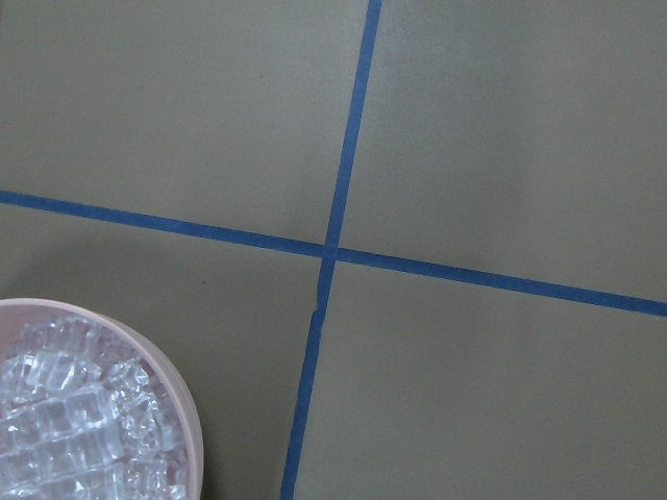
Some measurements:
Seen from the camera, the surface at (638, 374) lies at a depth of 347 mm.
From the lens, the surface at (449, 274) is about 358 mm away.
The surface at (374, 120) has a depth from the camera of 370 mm.
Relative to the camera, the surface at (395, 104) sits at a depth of 370 mm.
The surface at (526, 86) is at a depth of 367 mm.
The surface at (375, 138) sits 369 mm from the camera.
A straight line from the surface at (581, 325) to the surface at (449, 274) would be 102 mm long.
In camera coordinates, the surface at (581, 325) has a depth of 352 mm.
